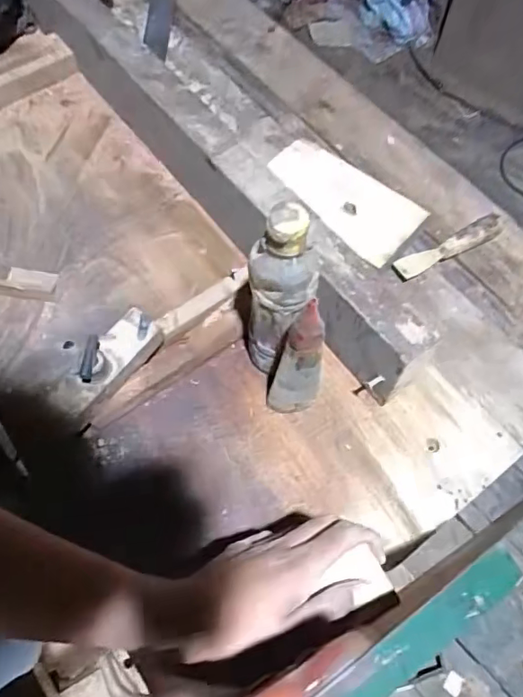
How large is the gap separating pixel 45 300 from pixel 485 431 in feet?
1.622

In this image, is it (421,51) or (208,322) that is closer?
(208,322)

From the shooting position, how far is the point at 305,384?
49.1 centimetres

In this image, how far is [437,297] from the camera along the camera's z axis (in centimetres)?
60.7

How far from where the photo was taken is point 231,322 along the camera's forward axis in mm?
560

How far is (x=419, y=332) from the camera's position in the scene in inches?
18.18

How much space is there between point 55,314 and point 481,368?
1.559 ft

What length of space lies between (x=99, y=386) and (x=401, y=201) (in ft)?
1.300

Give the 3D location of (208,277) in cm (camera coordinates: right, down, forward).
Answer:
(-6.1, -8.3, 61.4)

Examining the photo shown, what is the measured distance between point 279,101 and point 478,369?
1.654ft

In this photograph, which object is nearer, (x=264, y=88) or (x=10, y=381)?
(x=10, y=381)

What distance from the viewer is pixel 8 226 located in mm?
664

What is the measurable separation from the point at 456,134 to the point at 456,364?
173.3cm

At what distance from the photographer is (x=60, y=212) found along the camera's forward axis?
660 millimetres

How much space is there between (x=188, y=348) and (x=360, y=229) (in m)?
0.247

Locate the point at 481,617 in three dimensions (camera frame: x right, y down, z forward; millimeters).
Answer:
(526, 644, 1271)

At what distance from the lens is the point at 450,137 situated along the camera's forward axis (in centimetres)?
201.2

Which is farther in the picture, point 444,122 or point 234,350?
point 444,122

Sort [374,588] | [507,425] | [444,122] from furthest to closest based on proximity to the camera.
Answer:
[444,122] > [507,425] > [374,588]

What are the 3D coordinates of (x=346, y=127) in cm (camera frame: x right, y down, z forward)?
(12.1, -31.5, 75.5)

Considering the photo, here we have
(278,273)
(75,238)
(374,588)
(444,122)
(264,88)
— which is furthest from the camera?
(444,122)

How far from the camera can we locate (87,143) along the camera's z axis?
2.398ft

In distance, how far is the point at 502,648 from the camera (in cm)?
126.8
